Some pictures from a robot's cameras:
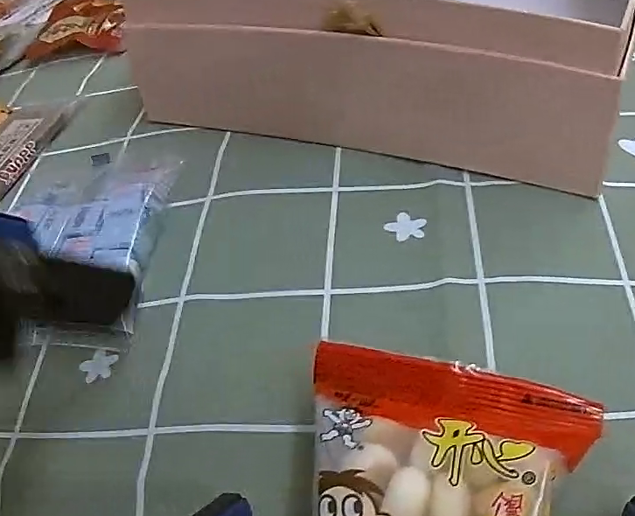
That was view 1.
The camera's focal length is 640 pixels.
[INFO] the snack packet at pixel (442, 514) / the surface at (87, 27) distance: 351 mm
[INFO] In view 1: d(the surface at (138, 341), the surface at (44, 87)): 217 mm
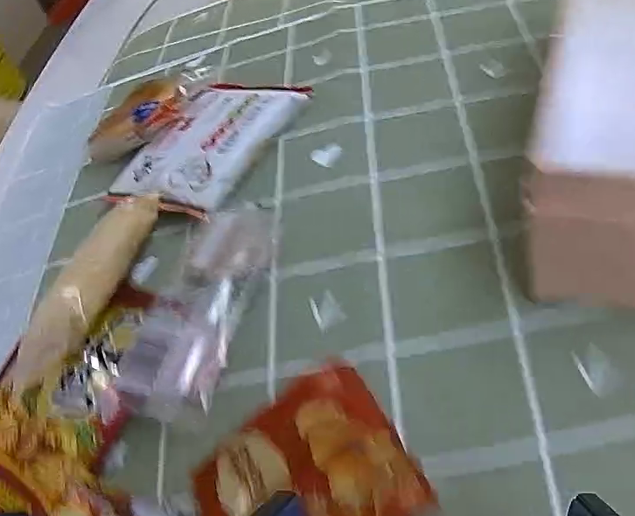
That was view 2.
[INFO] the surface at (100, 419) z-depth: 253 mm
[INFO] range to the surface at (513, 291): 245 mm
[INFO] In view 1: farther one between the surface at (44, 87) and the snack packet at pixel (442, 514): the surface at (44, 87)
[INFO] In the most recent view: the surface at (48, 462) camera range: 246 mm
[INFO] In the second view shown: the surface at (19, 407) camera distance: 262 mm
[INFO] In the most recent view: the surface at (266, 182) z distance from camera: 334 mm
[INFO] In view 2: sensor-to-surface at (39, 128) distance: 480 mm
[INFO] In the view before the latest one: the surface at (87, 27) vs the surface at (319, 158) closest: the surface at (319, 158)
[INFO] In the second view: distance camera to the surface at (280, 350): 261 mm
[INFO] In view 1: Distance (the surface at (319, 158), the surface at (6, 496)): 165 mm
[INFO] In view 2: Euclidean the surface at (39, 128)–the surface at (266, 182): 255 mm
